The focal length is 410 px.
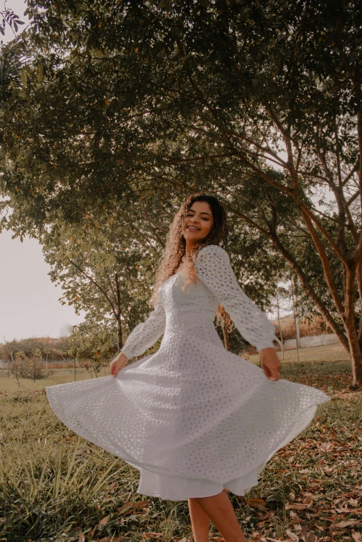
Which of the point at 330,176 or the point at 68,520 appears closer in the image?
the point at 68,520

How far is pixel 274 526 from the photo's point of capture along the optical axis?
123 inches

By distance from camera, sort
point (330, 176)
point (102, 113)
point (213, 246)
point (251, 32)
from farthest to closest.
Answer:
point (330, 176) > point (102, 113) > point (251, 32) > point (213, 246)

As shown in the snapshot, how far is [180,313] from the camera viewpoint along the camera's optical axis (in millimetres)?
2488

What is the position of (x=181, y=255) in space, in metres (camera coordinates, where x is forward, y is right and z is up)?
(3.03, 0.00, 0.12)

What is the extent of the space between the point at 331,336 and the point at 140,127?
2696 cm

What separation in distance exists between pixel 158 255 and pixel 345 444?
8.22m

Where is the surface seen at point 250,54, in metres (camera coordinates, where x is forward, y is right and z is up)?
(5.34, 0.90, 2.80)

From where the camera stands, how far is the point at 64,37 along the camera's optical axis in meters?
5.10

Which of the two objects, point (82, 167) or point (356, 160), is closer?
point (82, 167)

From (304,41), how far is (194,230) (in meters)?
3.32

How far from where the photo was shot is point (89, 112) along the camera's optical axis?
5.78m

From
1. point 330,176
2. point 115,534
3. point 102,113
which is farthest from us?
point 330,176

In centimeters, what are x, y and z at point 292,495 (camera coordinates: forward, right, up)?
(355, 96, -193)

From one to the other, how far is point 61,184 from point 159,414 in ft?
19.7

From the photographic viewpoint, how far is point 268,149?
9359 mm

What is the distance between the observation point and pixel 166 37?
4.60 meters

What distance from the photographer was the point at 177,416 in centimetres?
219

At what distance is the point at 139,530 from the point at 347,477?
2.06 m

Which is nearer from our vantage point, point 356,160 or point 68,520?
point 68,520

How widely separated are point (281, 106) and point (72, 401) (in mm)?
5585

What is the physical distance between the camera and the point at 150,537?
2.94 meters

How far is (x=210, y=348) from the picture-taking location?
91.6 inches
